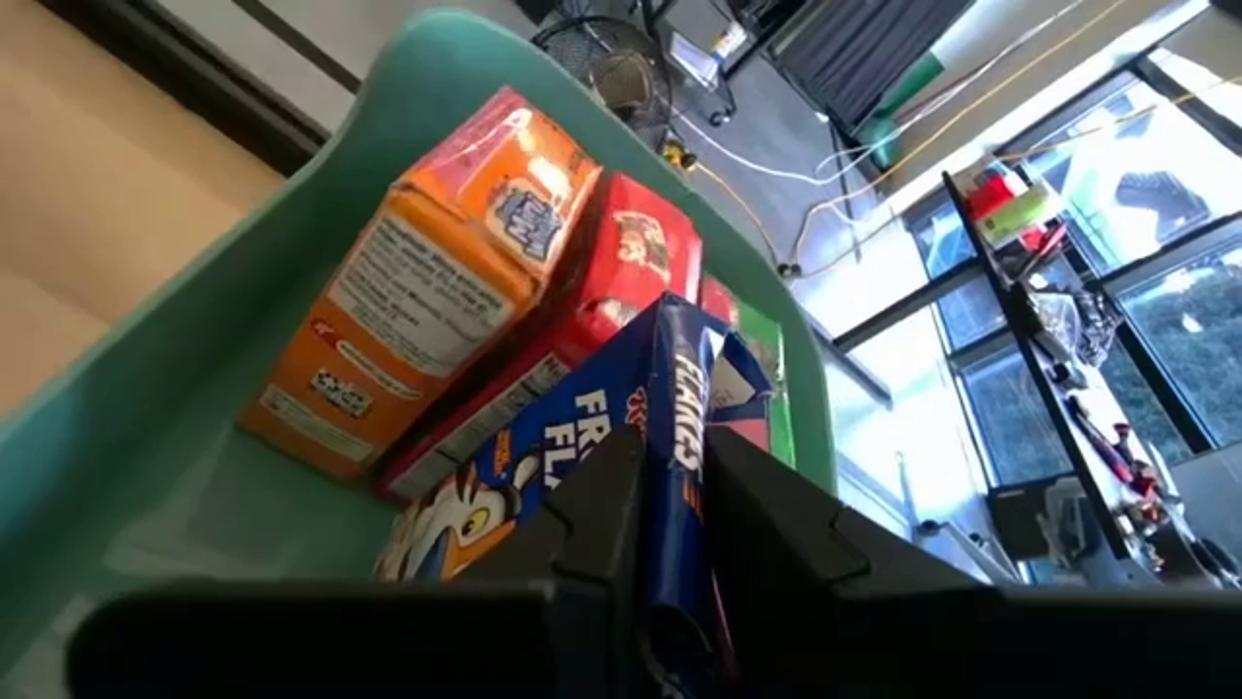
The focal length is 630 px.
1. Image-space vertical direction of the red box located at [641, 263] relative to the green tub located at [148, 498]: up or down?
Up.
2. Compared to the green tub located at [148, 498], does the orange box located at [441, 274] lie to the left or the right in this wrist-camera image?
Right.
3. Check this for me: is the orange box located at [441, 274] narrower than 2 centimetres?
No.
